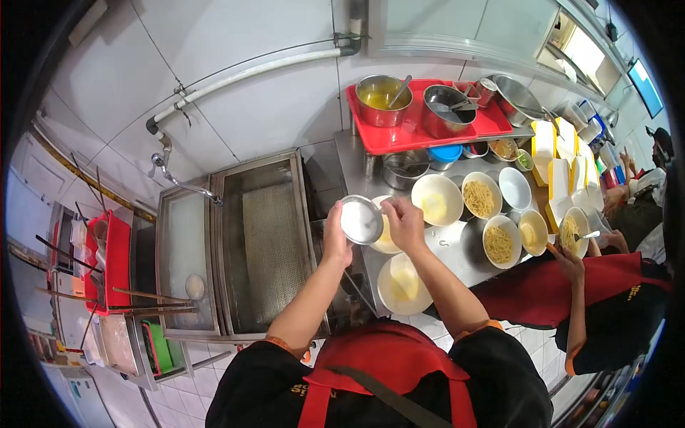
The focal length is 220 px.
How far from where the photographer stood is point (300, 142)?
72.8 cm

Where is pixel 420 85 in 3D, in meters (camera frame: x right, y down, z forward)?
(0.223, -0.376, 0.540)

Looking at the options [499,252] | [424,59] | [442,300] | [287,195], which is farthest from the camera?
[287,195]

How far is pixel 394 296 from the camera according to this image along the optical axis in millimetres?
524

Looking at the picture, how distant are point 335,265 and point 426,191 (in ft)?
1.188

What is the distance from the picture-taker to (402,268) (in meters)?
0.547

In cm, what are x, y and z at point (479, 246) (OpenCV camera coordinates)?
(41.6, 10.2, 58.0)

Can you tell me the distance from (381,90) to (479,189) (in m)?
0.414

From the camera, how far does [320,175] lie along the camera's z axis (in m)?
1.020

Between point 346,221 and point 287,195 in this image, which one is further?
point 287,195

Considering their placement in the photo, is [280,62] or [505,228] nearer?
[280,62]

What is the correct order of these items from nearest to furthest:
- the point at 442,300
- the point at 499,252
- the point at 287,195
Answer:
the point at 442,300
the point at 499,252
the point at 287,195

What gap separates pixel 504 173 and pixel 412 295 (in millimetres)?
512

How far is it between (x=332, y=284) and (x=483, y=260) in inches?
18.68

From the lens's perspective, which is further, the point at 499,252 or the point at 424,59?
the point at 499,252

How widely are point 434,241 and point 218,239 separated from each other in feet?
2.149

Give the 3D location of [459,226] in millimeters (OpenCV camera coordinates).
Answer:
(344, 39, 596)

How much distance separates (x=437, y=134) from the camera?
1.668 ft

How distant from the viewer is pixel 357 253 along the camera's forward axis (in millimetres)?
738

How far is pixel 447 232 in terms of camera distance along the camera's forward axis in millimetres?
591

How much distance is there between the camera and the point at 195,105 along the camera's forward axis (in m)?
0.446

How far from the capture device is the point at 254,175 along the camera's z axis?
0.767 meters

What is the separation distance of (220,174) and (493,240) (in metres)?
0.921
